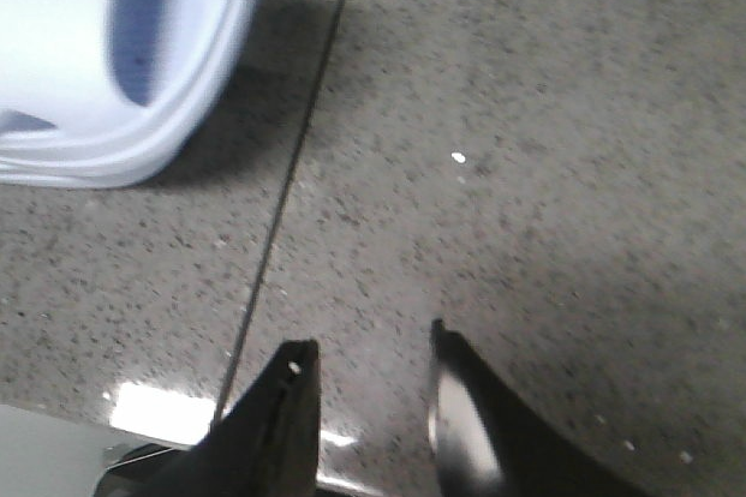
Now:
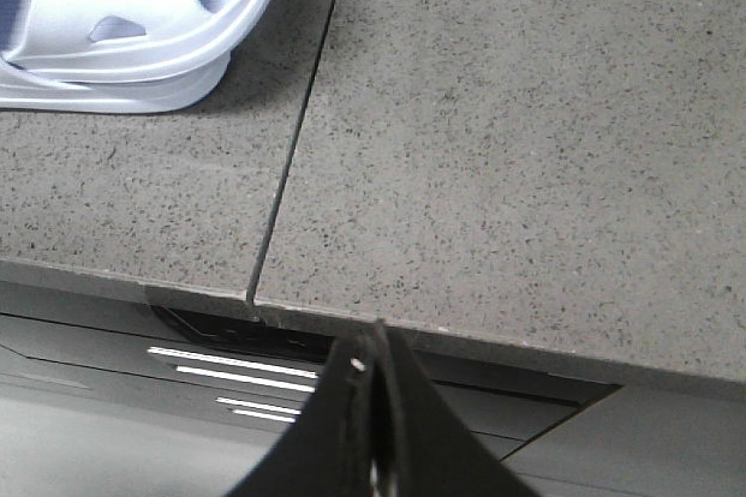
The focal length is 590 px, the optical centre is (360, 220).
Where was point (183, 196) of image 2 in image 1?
[132, 307]
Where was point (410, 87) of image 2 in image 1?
[430, 152]
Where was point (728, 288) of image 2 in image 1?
out of view
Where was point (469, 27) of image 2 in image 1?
[521, 56]
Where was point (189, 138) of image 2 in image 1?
[142, 223]
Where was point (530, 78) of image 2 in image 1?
[599, 142]
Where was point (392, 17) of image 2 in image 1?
[414, 41]
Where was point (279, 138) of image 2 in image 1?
[254, 227]
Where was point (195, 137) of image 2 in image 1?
[150, 222]
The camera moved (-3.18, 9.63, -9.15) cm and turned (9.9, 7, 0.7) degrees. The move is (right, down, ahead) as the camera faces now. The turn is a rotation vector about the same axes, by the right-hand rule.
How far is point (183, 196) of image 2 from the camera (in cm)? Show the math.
Same point in image 1: (132, 307)
Lens distortion: small
With the camera's turn undone = (132, 307) rotated by (-9.9, -7, -0.7) degrees = (34, 427)
Shift in y = 427 − 196 = 231 px
Pixels from centre = 427 − 220 = 207 px
Depth = (focal length × move down − pixels from centre × move ahead) ÷ shift = (590 × 9.63 − 207 × (-9.15)) ÷ 231 = (5681.7 − (-1894.05)) ÷ 231 = 7575.75 ÷ 231 = 32.8 cm
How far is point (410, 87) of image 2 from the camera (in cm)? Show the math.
Same point in image 1: (430, 152)
Lens distortion: small
With the camera's turn undone = (430, 152) rotated by (-9.9, -7, -0.7) degrees = (357, 254)
Shift in y = 254 − 87 = 167 px
Pixels from centre = 254 − 220 = 34 px
Depth = (focal length × move down − pixels from centre × move ahead) ÷ shift = (590 × 9.63 − 34 × (-9.15)) ÷ 167 = (5681.7 − (-311.1)) ÷ 167 = 5992.8 ÷ 167 = 35.9 cm
